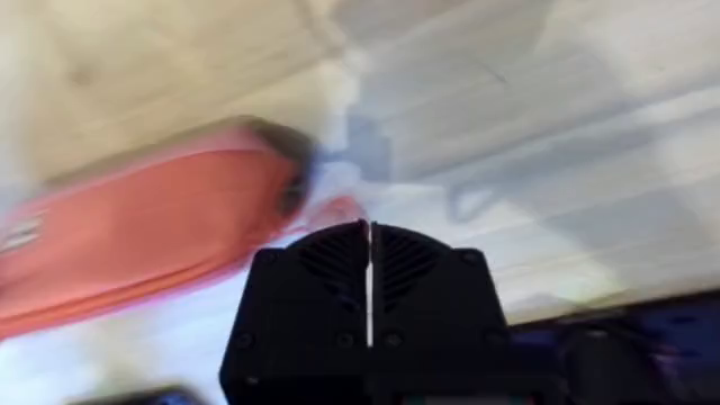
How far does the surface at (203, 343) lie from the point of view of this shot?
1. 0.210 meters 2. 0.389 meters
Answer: 2
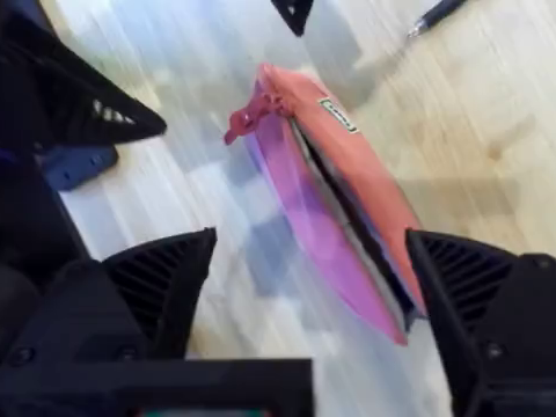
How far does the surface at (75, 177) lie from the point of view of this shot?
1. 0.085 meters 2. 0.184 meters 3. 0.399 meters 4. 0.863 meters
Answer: 3
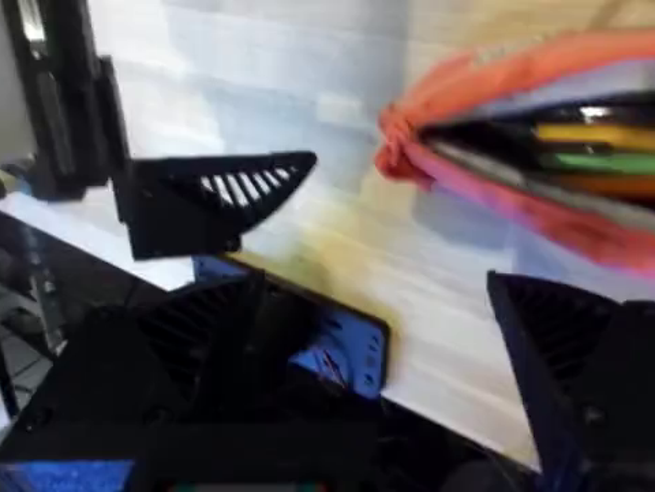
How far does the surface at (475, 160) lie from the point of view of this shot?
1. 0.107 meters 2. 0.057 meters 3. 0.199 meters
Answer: 3
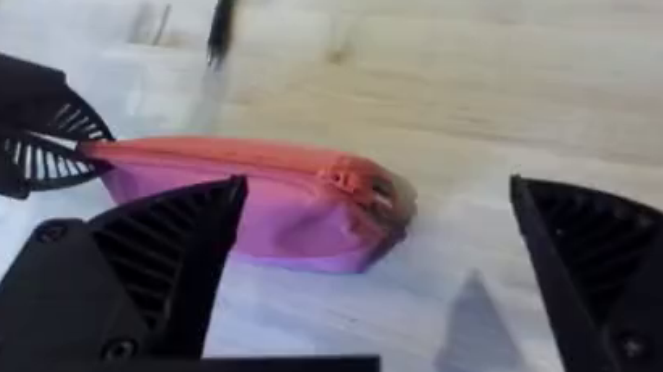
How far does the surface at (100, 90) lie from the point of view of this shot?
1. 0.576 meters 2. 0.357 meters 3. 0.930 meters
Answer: 1
